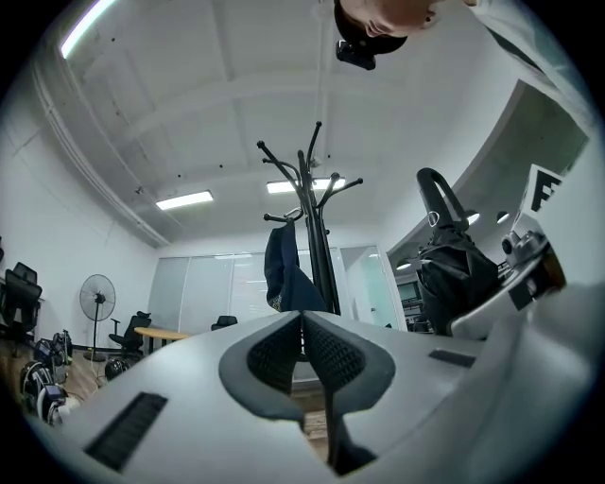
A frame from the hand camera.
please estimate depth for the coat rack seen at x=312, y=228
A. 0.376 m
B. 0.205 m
A.
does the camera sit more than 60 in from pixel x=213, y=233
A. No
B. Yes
B.
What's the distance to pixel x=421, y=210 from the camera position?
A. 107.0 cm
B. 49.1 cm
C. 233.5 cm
C.
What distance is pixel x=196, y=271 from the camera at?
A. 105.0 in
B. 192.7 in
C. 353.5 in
A.
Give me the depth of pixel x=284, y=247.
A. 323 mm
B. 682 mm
A.
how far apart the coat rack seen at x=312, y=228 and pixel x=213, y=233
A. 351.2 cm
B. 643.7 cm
A.
